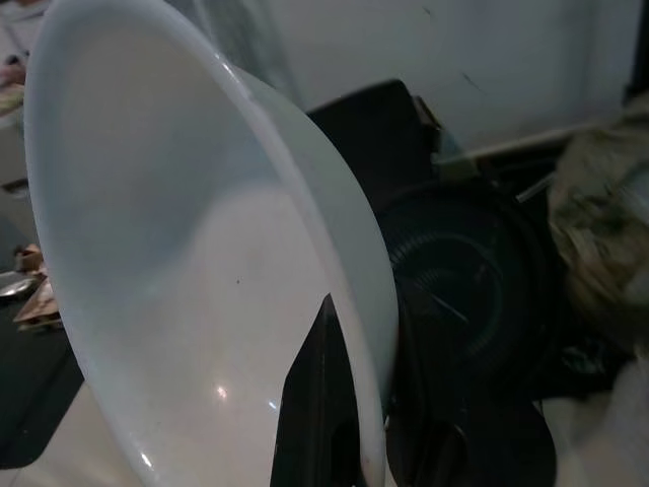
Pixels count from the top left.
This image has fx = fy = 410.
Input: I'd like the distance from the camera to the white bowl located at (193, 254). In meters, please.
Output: 0.155
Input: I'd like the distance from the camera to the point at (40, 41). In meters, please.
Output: 0.095
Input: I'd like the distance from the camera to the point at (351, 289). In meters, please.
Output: 0.061
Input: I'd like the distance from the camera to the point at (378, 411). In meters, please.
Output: 0.064
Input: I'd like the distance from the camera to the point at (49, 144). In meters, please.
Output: 0.132
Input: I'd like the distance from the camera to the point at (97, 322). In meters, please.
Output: 0.163
